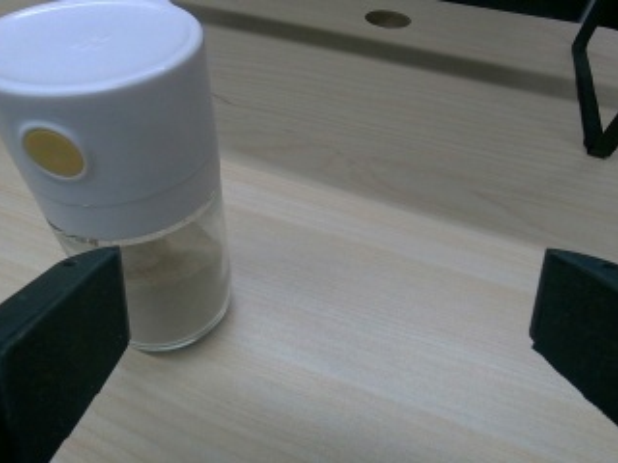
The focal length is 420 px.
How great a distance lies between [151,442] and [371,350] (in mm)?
118

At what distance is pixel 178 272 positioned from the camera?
0.565ft

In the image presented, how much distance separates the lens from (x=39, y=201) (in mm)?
138

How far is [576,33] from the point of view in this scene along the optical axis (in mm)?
567

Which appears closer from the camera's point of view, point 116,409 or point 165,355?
point 116,409

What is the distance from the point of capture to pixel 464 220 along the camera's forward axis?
305 millimetres

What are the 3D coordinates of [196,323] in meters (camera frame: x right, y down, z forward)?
(-0.056, 0.045, 0.204)

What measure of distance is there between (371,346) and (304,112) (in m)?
0.237

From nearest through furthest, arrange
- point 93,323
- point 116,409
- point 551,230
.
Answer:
point 93,323, point 116,409, point 551,230

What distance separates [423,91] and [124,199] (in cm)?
37.1

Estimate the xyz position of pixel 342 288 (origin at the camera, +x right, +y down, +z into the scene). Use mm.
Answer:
(20, 34, 256)

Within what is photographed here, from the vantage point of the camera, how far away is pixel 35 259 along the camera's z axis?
0.252m

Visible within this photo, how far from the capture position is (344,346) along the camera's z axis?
229mm

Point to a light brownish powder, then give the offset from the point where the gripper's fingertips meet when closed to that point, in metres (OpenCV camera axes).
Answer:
(174, 280), offset (-0.060, 0.014, 0.062)

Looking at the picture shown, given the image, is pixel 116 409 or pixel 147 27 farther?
pixel 116 409

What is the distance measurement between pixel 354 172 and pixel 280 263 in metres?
0.109

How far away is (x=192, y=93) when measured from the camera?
129mm

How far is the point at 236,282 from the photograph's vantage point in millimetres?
253
